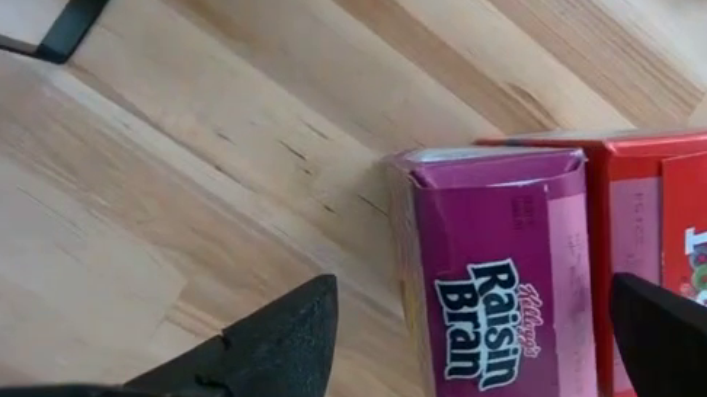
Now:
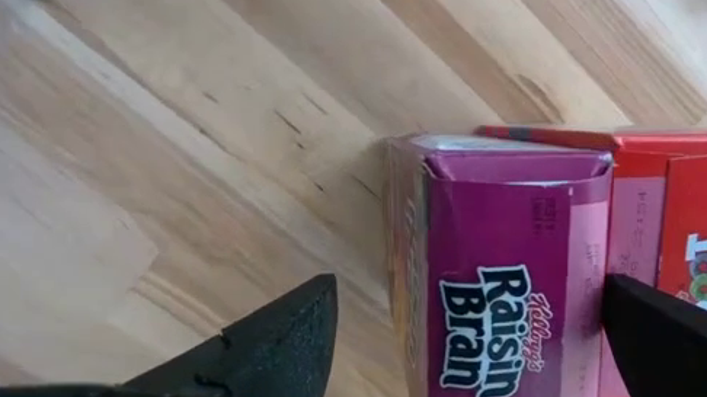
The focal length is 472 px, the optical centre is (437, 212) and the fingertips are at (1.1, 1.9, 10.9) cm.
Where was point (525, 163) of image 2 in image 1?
[503, 166]
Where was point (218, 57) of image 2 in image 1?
[226, 98]
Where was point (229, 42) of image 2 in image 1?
[234, 84]
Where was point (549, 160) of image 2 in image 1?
[525, 161]
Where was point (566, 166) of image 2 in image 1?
[541, 165]
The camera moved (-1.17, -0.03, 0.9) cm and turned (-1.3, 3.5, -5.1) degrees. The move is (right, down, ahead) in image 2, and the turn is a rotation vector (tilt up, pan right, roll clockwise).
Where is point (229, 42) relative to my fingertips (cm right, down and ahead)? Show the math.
Match in image 1: (234, 84)
Lens distortion: small
Corrected for the turn = (234, 84) rotated by (1.3, -3.5, 5.1) degrees = (211, 49)
Parallax in x = 211 - 229 = -18 px
Pixels from centre = 211 - 437 = -226 px
Depth = (focal length * move right - pixels from centre * move ahead) / parallax = (472 * (-1.17) - (-226) * 0.9) / (-18) = (-552.24 - (-203.4)) / (-18) = -348.84 / (-18) = 19.4 cm
Right of the camera ~ -8.7 cm
Down from the camera ~ -7.0 cm
From the fingertips = (right, down, depth) - fingertips = (-8.7, -7.0, 19.4) - (1.1, 1.9, 10.9) = (-9.8, -8.9, 8.5) cm
Would the fingertips close on that exact spot? no
